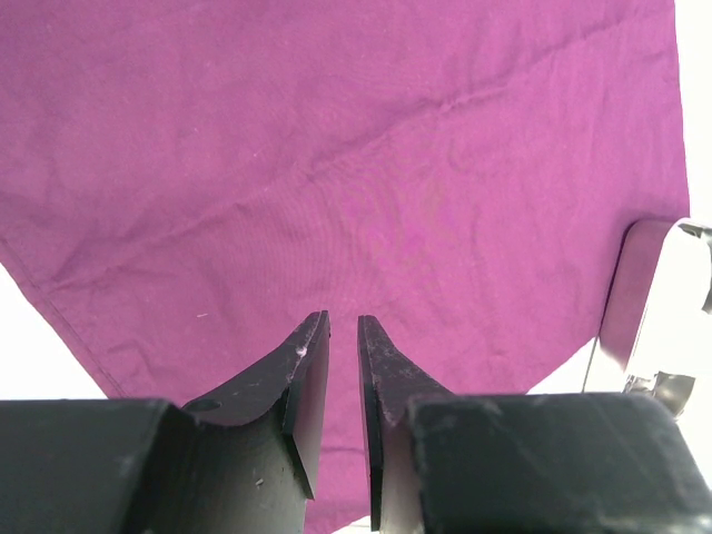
Operator: Find the distance between point (572, 207) and the camera.
a) 43 centimetres
b) 28 centimetres
Robot: a
Operator: Depth of point (424, 159) from the viewer?
a) 20 centimetres
b) 35 centimetres
Robot: b
Operator: Check which of point (111, 209) and point (683, 73) is farther from the camera.
a) point (111, 209)
b) point (683, 73)
Robot: b
Operator: distance camera point (403, 138)
a) 34 centimetres
b) 21 centimetres
Robot: a
Operator: How far away does point (589, 255) sit from the point where this was shot?
a) 29 centimetres
b) 71 centimetres
c) 18 centimetres
d) 45 centimetres
Robot: d
Operator: Using depth, how far is point (589, 255) from point (424, 159)?
a) 23 centimetres
b) 36 centimetres
Robot: a
Operator: Report the point-to-point distance between point (403, 138) and point (683, 73).
a) 93 centimetres
b) 34 centimetres
c) 57 centimetres
Robot: b
Operator: I need the actual distance from point (111, 209) to point (572, 207), not the on-screen one.
a) 40 centimetres
b) 27 centimetres
Robot: a
